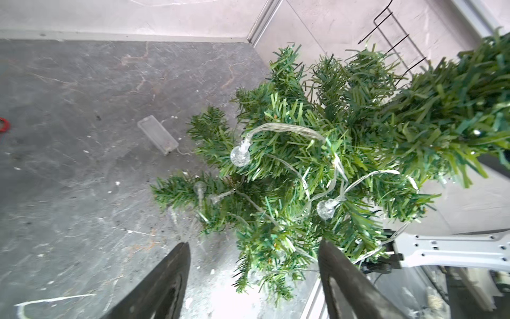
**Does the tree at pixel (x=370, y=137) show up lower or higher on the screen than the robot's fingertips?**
higher

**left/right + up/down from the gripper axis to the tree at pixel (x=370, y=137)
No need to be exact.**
9cm right, 3cm up

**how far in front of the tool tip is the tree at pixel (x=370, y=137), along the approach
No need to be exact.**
7cm

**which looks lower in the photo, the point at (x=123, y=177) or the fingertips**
the fingertips

